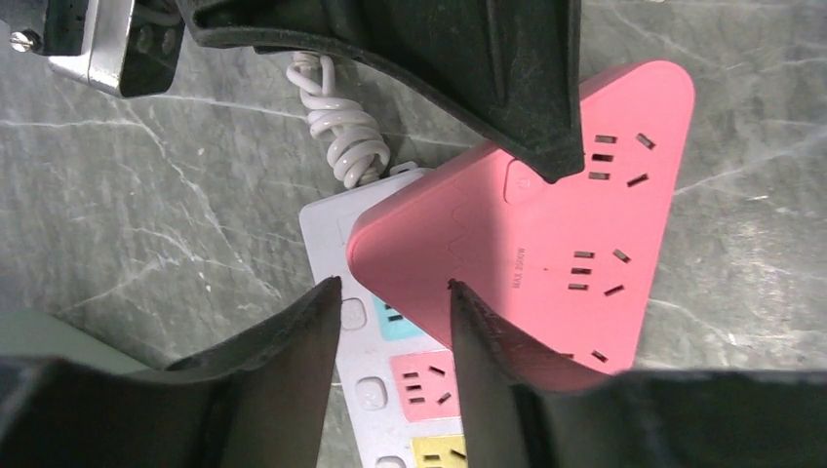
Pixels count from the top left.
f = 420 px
In image coordinates where x increases rightward, what sign, positive or negative, does the horizontal displacement from the pink power strip at (549,246) to the white power strip at (397,389) have? Answer: negative
Suppose the pink power strip at (549,246) was accidentally set down in the white power strip at (397,389)'s spot. To return it, should it go right or left in this view? Answer: right
